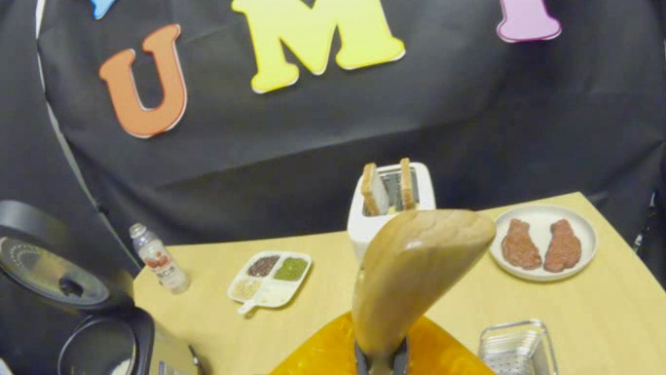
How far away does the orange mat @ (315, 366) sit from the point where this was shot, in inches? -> Roughly 3.5 inches
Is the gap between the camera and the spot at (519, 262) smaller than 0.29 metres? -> No
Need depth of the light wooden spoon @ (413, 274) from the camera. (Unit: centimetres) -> Roughly 8.0 centimetres
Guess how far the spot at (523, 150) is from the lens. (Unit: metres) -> Roughly 0.662 metres
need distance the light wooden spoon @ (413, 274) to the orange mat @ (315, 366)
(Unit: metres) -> Roughly 0.051 metres
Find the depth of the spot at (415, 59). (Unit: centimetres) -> Roughly 62.2 centimetres
